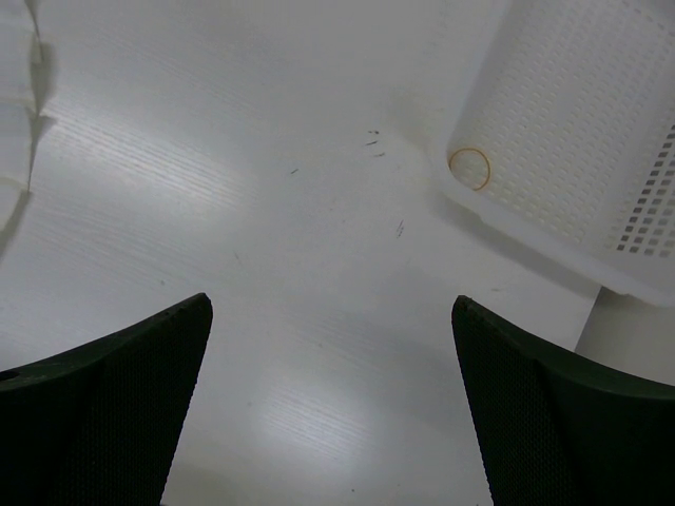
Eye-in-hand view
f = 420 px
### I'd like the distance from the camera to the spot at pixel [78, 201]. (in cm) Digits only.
36.9

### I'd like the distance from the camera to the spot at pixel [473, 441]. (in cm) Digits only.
43.1

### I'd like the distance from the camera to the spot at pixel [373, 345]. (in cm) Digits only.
41.2

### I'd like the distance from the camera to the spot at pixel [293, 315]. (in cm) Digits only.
40.0

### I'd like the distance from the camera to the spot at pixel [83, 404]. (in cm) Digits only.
7.7

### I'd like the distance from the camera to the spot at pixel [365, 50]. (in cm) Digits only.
40.0

